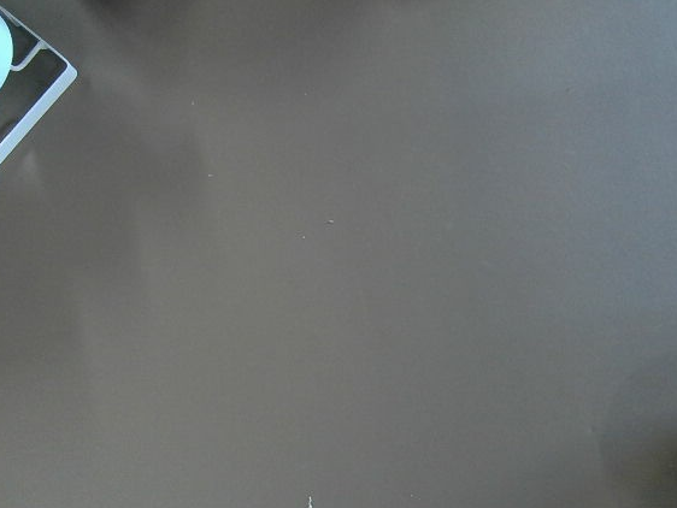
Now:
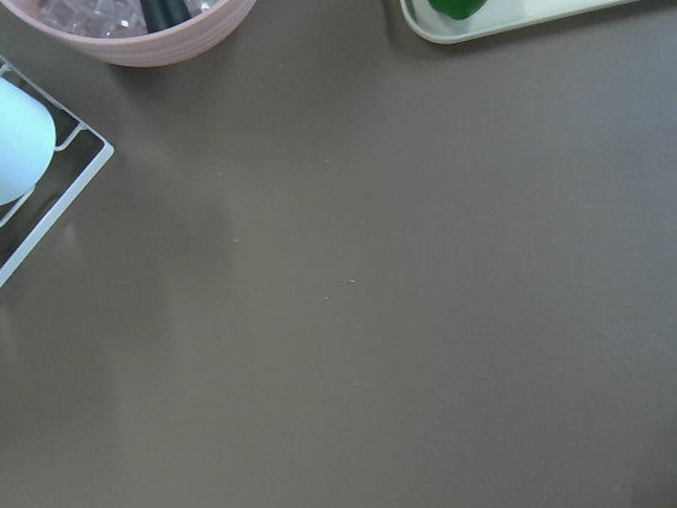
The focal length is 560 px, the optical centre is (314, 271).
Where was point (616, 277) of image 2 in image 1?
[594, 223]
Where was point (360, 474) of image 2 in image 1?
[334, 416]
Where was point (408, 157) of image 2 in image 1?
[392, 93]
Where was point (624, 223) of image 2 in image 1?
[605, 169]
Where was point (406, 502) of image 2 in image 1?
[380, 443]
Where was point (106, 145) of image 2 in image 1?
[69, 67]
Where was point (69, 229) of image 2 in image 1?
[28, 158]
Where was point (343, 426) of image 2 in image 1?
[318, 368]
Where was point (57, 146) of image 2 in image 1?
[14, 65]
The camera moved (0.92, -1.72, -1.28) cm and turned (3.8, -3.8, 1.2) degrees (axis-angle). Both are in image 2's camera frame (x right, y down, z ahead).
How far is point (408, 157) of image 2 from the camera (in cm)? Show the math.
Same point in image 1: (392, 93)
Lens distortion: small
With the camera's turn undone = (392, 93) rotated by (-3.8, 3.8, -1.2) degrees = (425, 129)
Shift in y = 129 − 157 = -28 px
Pixels from centre = 129 − 271 = -142 px
Depth = (focal length × move down − pixels from centre × move ahead) / shift = (560 × (-1.72) − (-142) × (-1.28)) / (-28) = (-963.2 − 181.76) / (-28) = -1144.96 / (-28) = 40.9 cm
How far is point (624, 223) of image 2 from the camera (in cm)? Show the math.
Same point in image 1: (605, 169)
Lens distortion: small
With the camera's turn undone = (605, 169) rotated by (-3.8, 3.8, -1.2) degrees = (649, 197)
Shift in y = 197 − 223 = -26 px
Pixels from centre = 197 − 271 = -74 px
Depth = (focal length × move down − pixels from centre × move ahead) / shift = (560 × (-1.72) − (-74) × (-1.28)) / (-26) = (-963.2 − 94.72) / (-26) = -1057.92 / (-26) = 40.7 cm
